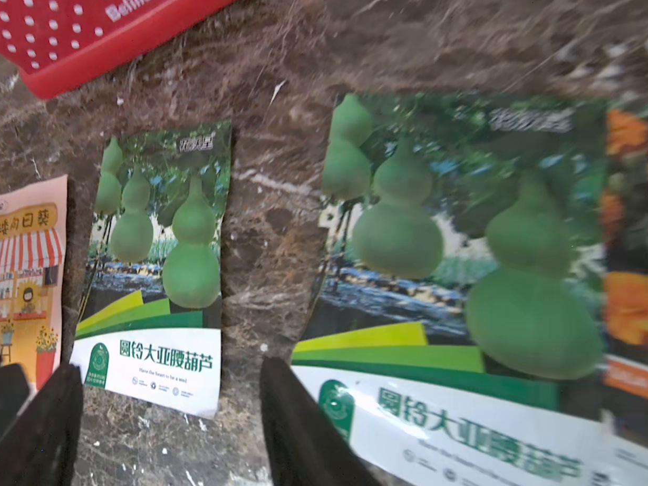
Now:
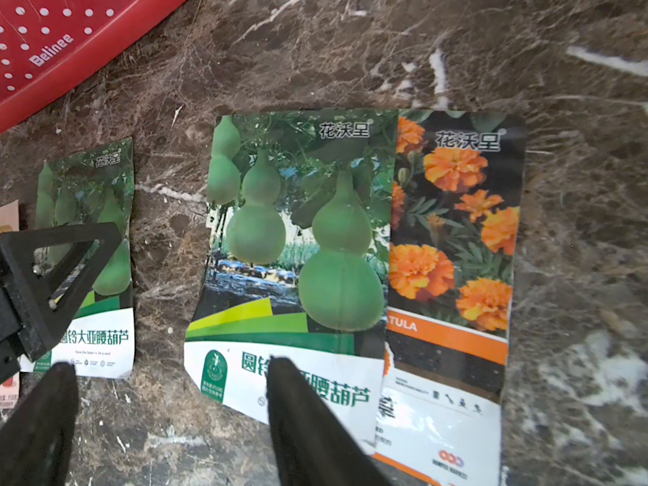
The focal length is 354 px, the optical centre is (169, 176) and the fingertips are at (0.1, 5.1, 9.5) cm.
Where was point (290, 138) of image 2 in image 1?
[446, 126]
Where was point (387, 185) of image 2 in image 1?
[596, 193]
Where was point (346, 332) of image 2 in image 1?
[545, 380]
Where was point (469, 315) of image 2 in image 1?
out of view
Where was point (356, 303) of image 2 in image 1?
[561, 343]
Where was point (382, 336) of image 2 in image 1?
[599, 391]
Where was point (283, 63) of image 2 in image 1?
[427, 39]
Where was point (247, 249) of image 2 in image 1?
[386, 257]
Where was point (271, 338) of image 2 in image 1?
[425, 374]
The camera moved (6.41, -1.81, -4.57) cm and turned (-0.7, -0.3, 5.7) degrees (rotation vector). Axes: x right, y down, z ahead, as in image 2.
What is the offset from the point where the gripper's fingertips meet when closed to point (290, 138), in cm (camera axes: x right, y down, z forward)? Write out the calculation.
In image 1: (446, 126)
Lens distortion: small
Corrected for the turn = (446, 126) rotated by (0.7, 0.3, -5.7) degrees = (443, 94)
Shift in x = 443 - 290 = 153 px
Pixels from centre = 443 - 169 = 274 px
Depth = (focal length * move right - pixels from centre * move ahead) / shift = (354 * 6.41 - 274 * (-4.57)) / 153 = (2269.14 - (-1252.18)) / 153 = 3521.32 / 153 = 23.0 cm
Right of the camera ~ 7.8 cm
Down from the camera ~ -2.3 cm
From the fingertips = (right, down, depth) - fingertips = (7.8, -2.3, 23.0) - (0.1, 5.1, 9.5) = (7.7, -7.4, 13.5) cm
Between the fingers? no
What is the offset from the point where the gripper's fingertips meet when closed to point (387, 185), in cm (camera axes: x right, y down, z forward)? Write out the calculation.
In image 1: (596, 193)
Lens distortion: small
Corrected for the turn = (596, 193) rotated by (0.7, 0.3, -5.7) degrees = (600, 146)
Shift in x = 600 - 387 = 213 px
Pixels from centre = 600 - 169 = 431 px
Depth = (focal length * move right - pixels from centre * move ahead) / shift = (354 * 6.41 - 431 * (-4.57)) / 213 = (2269.14 - (-1969.67)) / 213 = 4238.81 / 213 = 19.9 cm
Right of the camera = (x - centre x) * depth / focal length = (387 - 169) * 19.9 / 354 = 12.3 cm
Down from the camera = (y - centre y) * depth / focal length = (185 - 176) * 19.9 / 354 = 0.5 cm
From the fingertips = (right, down, depth) - fingertips = (12.3, 0.5, 19.9) - (0.1, 5.1, 9.5) = (12.2, -4.6, 10.4) cm
Between the fingers? no
